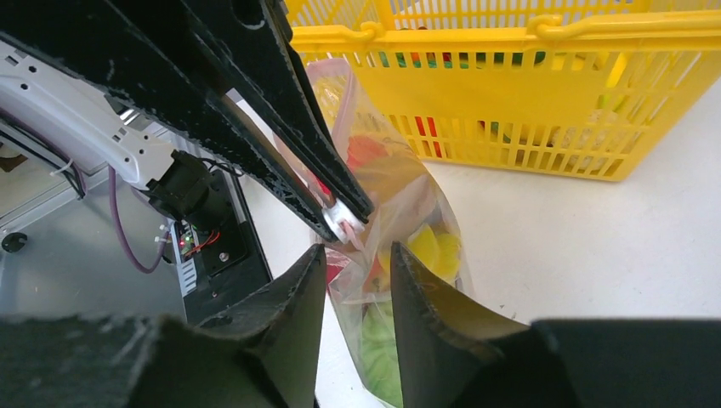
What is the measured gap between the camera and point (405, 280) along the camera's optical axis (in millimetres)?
104

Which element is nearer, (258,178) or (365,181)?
(258,178)

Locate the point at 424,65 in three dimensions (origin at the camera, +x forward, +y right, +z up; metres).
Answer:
(0.359, 0.067, 0.137)

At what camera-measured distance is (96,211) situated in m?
0.703

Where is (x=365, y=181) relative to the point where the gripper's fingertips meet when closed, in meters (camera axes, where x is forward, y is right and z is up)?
(0.022, 0.005, 0.029)

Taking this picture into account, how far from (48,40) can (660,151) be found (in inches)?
22.81

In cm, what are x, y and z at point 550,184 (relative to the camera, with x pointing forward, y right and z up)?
(46.5, 24.9, 2.7)

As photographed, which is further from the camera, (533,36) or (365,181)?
(533,36)

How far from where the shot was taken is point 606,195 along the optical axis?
43.8 cm

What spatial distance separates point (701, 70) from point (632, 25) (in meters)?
0.080

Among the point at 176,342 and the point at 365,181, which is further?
the point at 365,181

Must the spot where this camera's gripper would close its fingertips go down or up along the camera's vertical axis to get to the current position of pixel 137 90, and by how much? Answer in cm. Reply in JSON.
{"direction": "up", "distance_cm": 4.7}

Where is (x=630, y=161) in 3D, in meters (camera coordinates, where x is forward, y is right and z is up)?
(0.396, 0.302, 0.047)

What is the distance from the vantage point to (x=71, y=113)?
39.8 cm

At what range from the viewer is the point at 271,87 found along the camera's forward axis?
0.344 feet

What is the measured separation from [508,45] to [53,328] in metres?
0.335

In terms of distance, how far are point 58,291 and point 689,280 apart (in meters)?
0.896

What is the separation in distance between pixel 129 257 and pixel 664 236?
75.8 cm

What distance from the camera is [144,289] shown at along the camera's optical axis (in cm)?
57.1

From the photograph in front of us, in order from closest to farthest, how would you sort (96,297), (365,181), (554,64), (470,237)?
(365,181)
(554,64)
(470,237)
(96,297)

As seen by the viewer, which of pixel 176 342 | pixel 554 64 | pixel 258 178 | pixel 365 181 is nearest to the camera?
pixel 176 342

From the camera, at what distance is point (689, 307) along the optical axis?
35.9cm

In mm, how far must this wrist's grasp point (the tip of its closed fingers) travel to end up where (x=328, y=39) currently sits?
274

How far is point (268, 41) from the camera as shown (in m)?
0.099

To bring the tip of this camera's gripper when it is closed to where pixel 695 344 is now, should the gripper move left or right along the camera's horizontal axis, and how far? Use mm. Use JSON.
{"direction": "right", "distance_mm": 30}

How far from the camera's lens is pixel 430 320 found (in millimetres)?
75

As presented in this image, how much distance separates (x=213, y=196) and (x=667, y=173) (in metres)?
0.608
